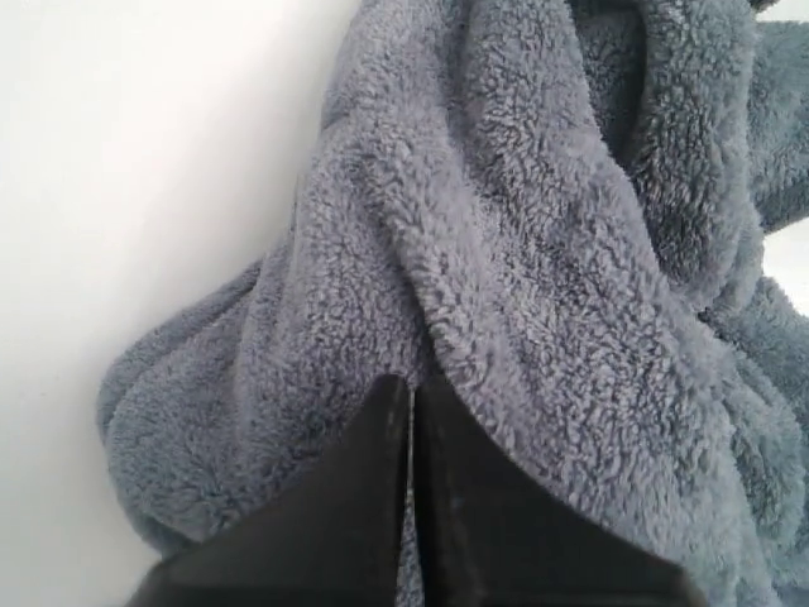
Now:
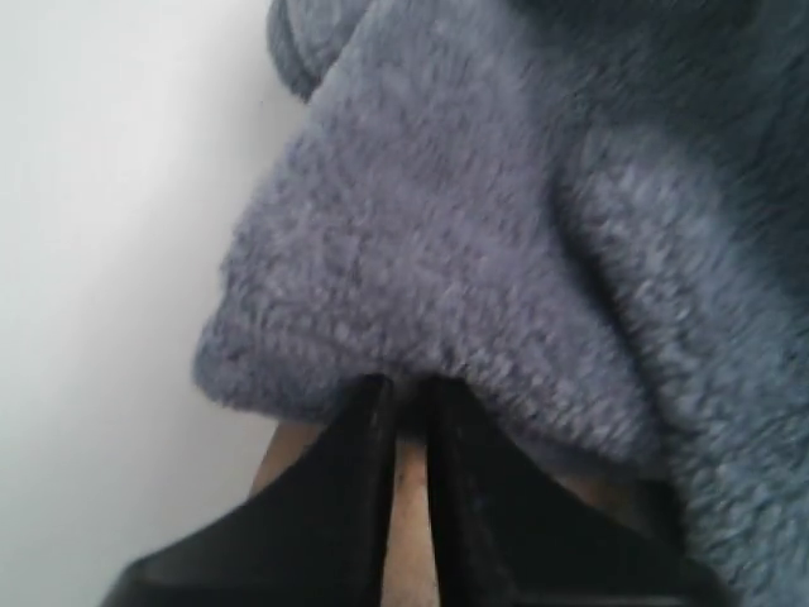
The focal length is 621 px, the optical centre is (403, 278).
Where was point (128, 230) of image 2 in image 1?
[192, 151]
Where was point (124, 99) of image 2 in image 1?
[193, 23]
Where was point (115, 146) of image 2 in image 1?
[182, 68]
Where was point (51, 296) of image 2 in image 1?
[113, 206]
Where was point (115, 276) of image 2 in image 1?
[178, 193]
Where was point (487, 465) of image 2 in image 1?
on the gripper
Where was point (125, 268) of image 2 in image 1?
[188, 187]
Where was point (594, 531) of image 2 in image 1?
on the gripper
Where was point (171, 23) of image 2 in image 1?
out of view
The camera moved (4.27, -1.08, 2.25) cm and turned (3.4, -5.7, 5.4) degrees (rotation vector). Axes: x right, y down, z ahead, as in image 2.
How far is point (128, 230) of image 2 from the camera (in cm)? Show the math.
Match in image 1: (192, 151)
Lens distortion: small
With the camera's turn undone = (192, 151) rotated by (-3.4, 5.7, -5.4) degrees = (252, 209)
Parallax in x = 252 - 128 = 124 px
Pixels from centre = 252 - 403 = -151 px
Depth = (focal length * move right - pixels from centre * move ahead) / parallax = (621 * 4.27 - (-151) * 2.25) / 124 = (2651.67 - (-339.75)) / 124 = 2991.42 / 124 = 24.1 cm
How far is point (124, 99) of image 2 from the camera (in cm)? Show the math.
Match in image 1: (193, 23)
Lens distortion: small
With the camera's turn undone = (193, 23) rotated by (-3.4, 5.7, -5.4) degrees = (243, 89)
Parallax in x = 243 - 124 = 119 px
Pixels from centre = 243 - 403 = -160 px
Depth = (focal length * move right - pixels from centre * move ahead) / parallax = (621 * 4.27 - (-160) * 2.25) / 119 = (2651.67 - (-360)) / 119 = 3011.67 / 119 = 25.3 cm
